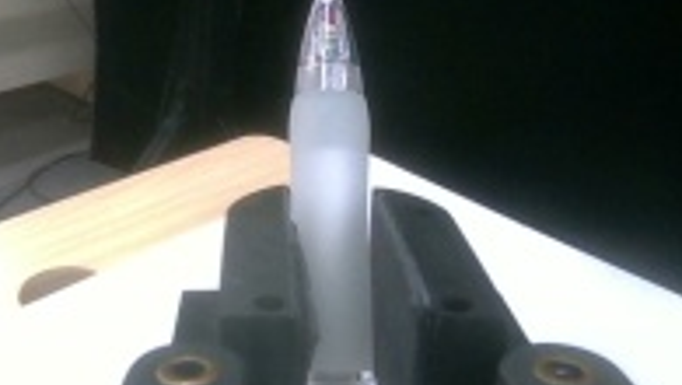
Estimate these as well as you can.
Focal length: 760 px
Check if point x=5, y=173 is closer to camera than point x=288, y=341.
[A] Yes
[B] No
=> [B] No
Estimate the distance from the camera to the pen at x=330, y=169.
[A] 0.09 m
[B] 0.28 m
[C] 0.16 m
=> [A] 0.09 m
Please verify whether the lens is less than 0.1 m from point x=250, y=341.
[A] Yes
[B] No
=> [A] Yes
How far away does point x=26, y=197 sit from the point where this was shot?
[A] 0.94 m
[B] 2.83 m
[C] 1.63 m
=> [C] 1.63 m
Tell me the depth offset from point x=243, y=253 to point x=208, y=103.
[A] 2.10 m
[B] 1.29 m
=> [B] 1.29 m
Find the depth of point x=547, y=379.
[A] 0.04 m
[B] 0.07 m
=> [B] 0.07 m
